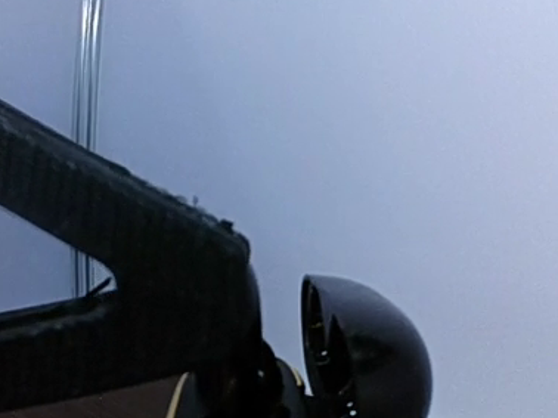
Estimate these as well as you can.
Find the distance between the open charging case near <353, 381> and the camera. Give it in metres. 0.069
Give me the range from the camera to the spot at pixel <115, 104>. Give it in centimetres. 81.6
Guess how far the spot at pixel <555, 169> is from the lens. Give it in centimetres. 50.9
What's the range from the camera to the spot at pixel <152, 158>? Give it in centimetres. 78.5
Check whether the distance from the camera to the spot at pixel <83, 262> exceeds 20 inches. Yes.
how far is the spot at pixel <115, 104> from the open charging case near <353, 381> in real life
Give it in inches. 32.6
